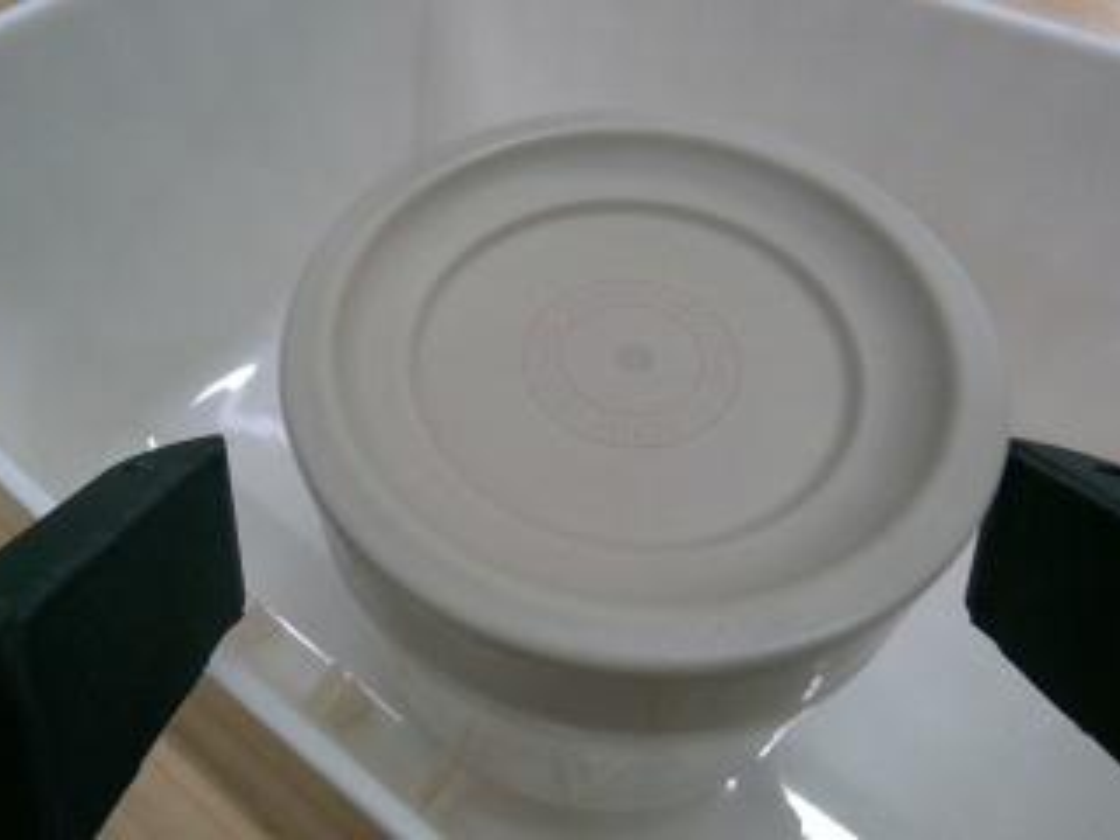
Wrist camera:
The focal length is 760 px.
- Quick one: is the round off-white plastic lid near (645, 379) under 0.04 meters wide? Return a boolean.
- false
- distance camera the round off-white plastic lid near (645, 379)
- around 8.8 centimeters
